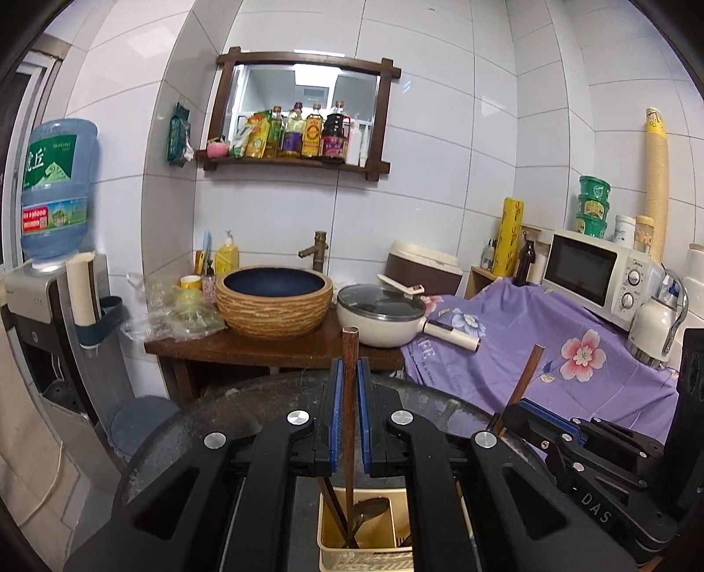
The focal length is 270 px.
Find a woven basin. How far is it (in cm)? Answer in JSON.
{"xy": [273, 303], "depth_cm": 68.8}
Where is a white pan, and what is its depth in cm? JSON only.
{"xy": [380, 319], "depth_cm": 73.7}
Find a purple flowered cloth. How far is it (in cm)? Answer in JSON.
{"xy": [550, 365], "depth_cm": 66.0}
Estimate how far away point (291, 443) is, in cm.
7.0
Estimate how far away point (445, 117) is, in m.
0.974
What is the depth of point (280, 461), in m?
0.060
